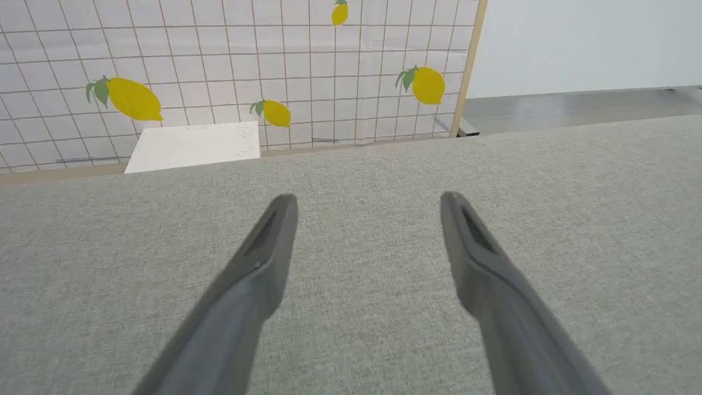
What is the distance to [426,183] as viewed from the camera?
0.822 ft

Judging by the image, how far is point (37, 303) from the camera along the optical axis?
0.531ft

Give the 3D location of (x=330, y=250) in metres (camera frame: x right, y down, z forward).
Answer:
(-0.011, 0.027, 0.193)

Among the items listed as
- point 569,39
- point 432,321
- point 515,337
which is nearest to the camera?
point 515,337

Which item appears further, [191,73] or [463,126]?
[463,126]

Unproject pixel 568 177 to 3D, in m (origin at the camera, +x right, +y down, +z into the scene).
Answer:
(0.156, -0.015, 0.259)

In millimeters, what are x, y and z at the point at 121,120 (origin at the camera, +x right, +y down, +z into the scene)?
(-439, -148, 689)

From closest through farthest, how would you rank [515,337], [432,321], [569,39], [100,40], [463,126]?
[515,337]
[432,321]
[100,40]
[463,126]
[569,39]

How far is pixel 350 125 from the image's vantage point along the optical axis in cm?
81.9

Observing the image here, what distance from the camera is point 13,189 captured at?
0.774 ft

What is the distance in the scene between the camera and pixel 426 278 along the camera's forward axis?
0.180 meters

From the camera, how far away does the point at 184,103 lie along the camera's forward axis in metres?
0.699

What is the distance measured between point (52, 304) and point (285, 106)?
0.638 m

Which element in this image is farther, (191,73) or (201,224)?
(191,73)

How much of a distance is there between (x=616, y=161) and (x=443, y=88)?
0.575m

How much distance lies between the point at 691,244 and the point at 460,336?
0.164m

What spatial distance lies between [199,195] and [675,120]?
472 millimetres

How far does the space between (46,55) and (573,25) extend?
1.258 metres

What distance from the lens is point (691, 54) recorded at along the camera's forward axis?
1193 mm

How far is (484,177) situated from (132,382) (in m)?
0.229

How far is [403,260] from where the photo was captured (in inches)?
7.44

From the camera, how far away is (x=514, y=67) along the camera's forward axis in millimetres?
1052

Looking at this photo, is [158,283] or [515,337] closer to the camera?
[515,337]
